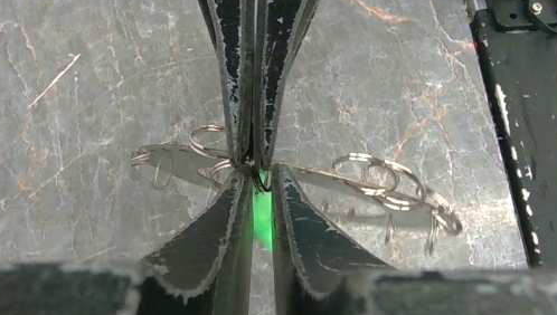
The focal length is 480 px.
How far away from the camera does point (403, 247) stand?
371 mm

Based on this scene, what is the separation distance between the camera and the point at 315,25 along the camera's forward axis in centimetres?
44.4

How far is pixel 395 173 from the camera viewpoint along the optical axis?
0.390 metres

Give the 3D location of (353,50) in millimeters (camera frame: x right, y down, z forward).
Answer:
(68, -97, 431)

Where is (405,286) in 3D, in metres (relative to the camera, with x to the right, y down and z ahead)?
(0.009, 0.009, 0.034)

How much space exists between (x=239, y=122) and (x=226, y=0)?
0.105 feet

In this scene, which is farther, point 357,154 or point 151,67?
point 151,67

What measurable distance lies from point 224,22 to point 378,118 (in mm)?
317

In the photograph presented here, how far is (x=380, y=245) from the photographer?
0.373 metres

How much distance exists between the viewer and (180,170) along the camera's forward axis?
1.338ft

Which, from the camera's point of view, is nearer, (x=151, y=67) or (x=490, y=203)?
(x=490, y=203)

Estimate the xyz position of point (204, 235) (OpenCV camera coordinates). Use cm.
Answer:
(-1.4, 1.5, 9.4)

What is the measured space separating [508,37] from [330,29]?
0.156m

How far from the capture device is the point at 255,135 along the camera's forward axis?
0.127 meters

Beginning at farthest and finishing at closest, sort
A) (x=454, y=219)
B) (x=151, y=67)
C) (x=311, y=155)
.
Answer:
1. (x=151, y=67)
2. (x=311, y=155)
3. (x=454, y=219)

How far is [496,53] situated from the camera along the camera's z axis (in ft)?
1.369

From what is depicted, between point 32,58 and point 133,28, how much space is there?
10.3cm

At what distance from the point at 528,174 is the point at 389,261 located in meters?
0.129

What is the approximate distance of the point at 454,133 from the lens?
397 mm

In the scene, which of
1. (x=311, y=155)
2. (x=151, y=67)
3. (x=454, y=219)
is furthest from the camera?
(x=151, y=67)

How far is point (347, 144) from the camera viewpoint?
403 millimetres

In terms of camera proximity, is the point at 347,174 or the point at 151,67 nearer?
the point at 347,174

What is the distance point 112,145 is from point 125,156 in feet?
0.056
